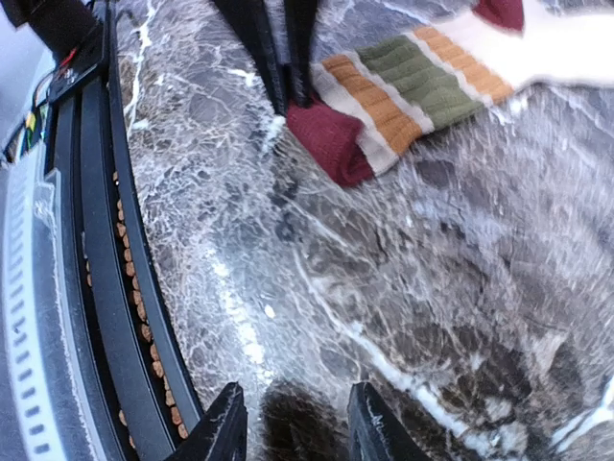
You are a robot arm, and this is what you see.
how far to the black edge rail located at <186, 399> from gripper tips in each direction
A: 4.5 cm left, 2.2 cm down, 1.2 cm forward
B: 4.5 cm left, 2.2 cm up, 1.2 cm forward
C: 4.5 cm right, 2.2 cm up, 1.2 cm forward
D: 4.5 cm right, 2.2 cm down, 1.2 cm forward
A
